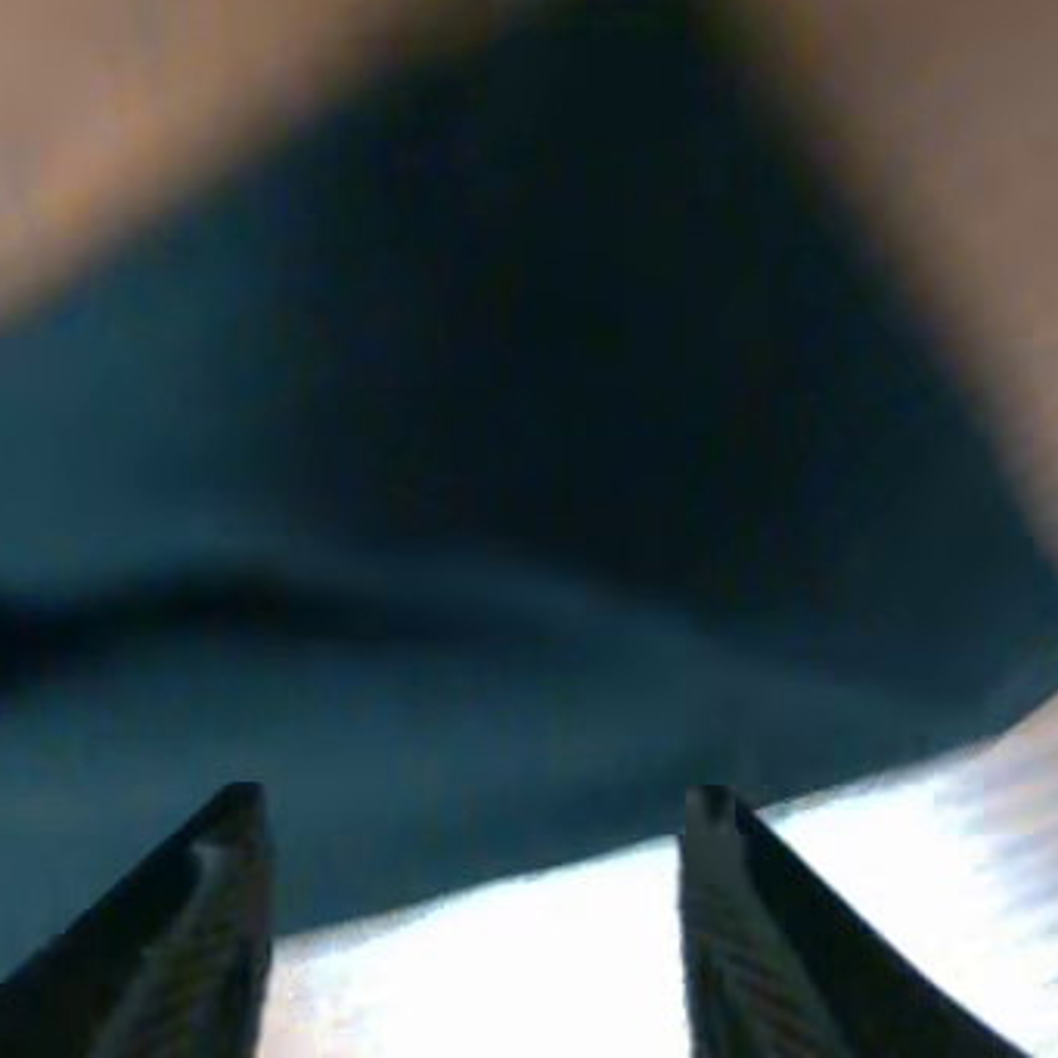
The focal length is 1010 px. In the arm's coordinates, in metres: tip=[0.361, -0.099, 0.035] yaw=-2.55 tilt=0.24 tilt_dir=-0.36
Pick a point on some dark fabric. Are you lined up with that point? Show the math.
Dark fabric: at (457, 513)
Going straight down, the gripper lands at: (528, 664)
Offset right in the image: about -0.010 m
Offset up in the image: about 0.023 m
Image right, in the arm's axes = (cos(yaw), sin(yaw)) = (cos(-2.55), sin(-2.55)) = (-0.830, -0.558)
Image up, in the arm's axes = (-sin(yaw), cos(yaw)) = (0.558, -0.830)
Move = offset right * image right + offset up * image up = -0.010 * (-0.830, -0.558) + 0.023 * (0.558, -0.830) = (0.021, -0.014) m
New position = tip + move = (0.361, -0.099) + (0.021, -0.014) = (0.382, -0.113) m
Length of the move = sqrt(0.021^2 + (-0.014)^2) = 0.025 m
Lined up (within 0.02 m)? 0.025 >= 0.02, so no
